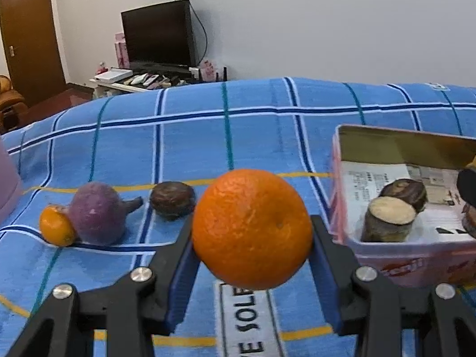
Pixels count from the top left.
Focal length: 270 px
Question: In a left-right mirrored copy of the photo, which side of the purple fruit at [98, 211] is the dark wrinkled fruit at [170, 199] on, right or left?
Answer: left

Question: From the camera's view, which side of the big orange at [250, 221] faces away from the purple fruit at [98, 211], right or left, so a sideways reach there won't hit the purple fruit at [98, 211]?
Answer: right

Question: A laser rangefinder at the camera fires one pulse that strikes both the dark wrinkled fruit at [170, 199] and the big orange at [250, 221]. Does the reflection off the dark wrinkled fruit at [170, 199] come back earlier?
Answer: no

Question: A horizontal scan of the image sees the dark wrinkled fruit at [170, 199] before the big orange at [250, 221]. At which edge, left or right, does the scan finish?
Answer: right

